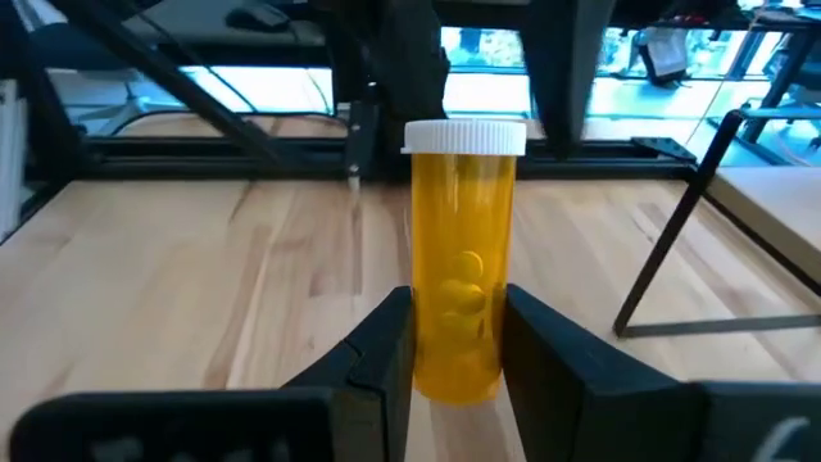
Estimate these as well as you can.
Estimate the distance between the camera and the white cap seen at (465, 137). Use centimeters.
around 8.8 centimetres

longest dimension the white cap seen at (465, 137)
Use centimeters.
around 2.7 centimetres

